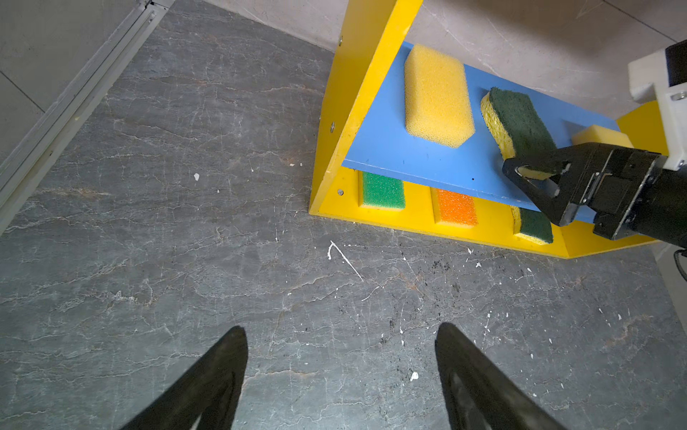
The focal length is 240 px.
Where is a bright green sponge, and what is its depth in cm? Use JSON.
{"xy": [382, 190], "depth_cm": 36.4}
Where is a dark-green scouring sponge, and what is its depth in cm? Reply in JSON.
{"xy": [535, 227], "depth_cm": 43.0}
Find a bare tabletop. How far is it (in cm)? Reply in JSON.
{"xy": [185, 223], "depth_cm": 30.2}
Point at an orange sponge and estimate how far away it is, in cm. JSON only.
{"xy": [457, 209], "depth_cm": 39.4}
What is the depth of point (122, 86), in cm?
34.5
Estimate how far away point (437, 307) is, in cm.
35.5
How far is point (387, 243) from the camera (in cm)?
37.1
